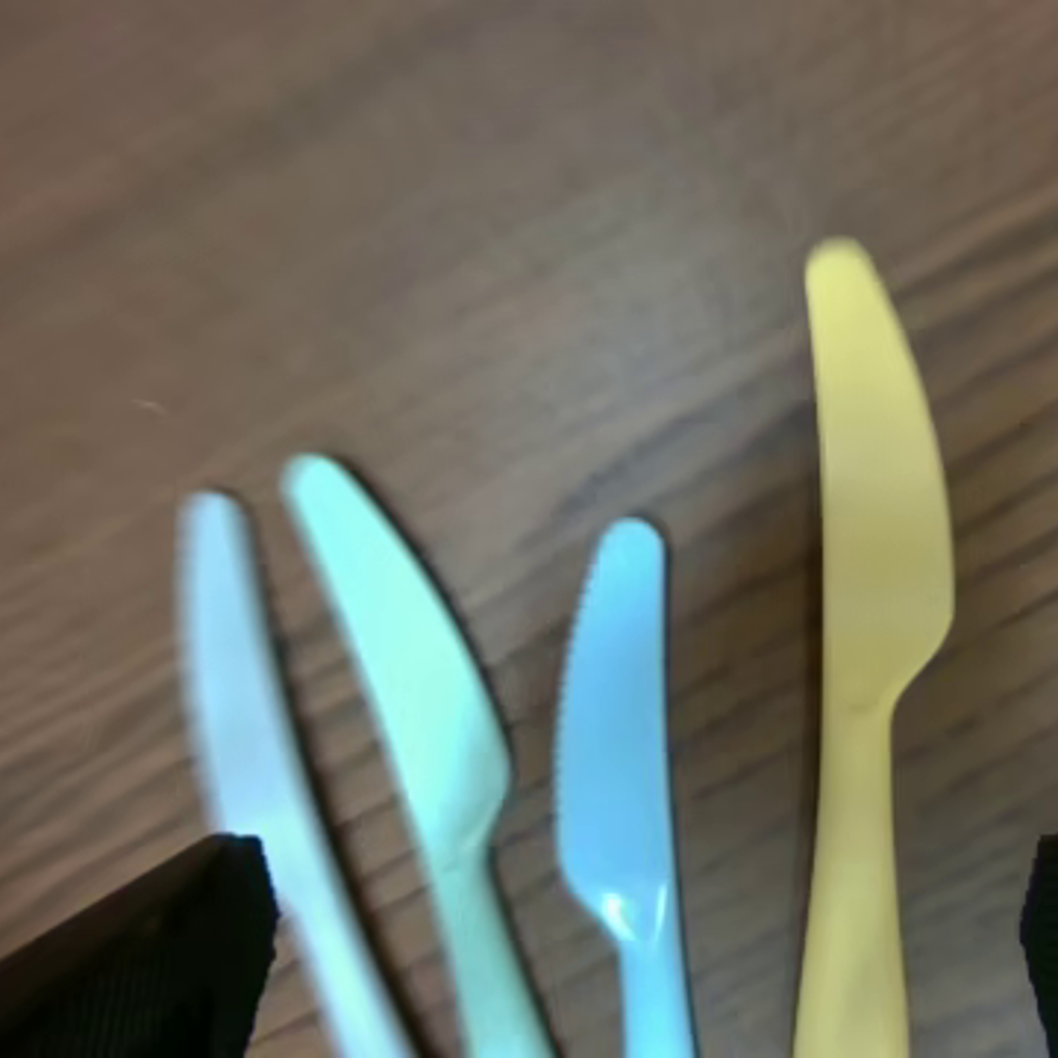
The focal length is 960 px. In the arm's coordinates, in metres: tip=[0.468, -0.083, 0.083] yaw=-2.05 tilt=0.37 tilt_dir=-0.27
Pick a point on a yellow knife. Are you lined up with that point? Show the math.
Yellow knife: pixel (889, 586)
Where the gripper would land: (672, 679)
Offset right in the image ≈ 0.039 m
Offset up in the image ≈ 0.018 m
Image right, in the arm's axes = (cos(yaw), sin(yaw)) = (cos(-2.05), sin(-2.05)) = (-0.461, -0.887)
Image up, in the arm's axes = (-sin(yaw), cos(yaw)) = (0.887, -0.461)
Move = offset right × image right + offset up × image up = 0.039 × (-0.461, -0.887) + 0.018 × (0.887, -0.461) = (-0.002, -0.043) m
New position = tip + move = (0.468, -0.083) + (-0.002, -0.043) = (0.466, -0.126) m
Length of the move = √((-0.002)² + (-0.043)²) = 0.043 m
Lined up (within 0.02 m)? 0.043 ≥ 0.02, so no
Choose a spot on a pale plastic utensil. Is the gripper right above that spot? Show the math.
Pale plastic utensil: pixel (615, 739)
Where the gripper would land: (672, 679)
Offset right in the image ≈ -0.011 m
Offset up in the image ≈ -0.012 m
Image right, in the arm's axes = (cos(yaw), sin(yaw)) = (cos(-2.05), sin(-2.05)) = (-0.461, -0.887)
Image up, in the arm's axes = (-sin(yaw), cos(yaw)) = (0.887, -0.461)
Move = offset right × image right + offset up × image up = -0.011 × (-0.461, -0.887) + (-0.012) × (0.887, -0.461) = (-0.006, 0.015) m
New position = tip + move = (0.468, -0.083) + (-0.006, 0.015) = (0.462, -0.068) m
Length of the move = √((-0.006)² + 0.015²) = 0.016 m
Lined up (within 0.02 m)? 0.016 < 0.02, so yes
